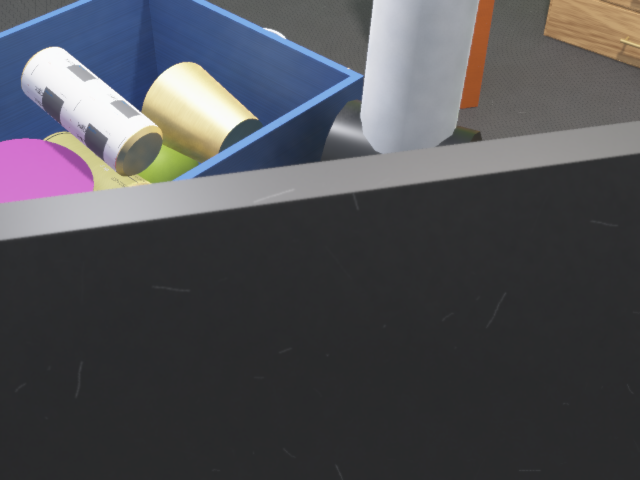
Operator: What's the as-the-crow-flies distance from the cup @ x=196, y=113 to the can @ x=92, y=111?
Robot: 9.3 centimetres.
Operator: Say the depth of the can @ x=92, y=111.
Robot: 75.0 centimetres.
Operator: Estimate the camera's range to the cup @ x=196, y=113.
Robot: 79.2 centimetres.
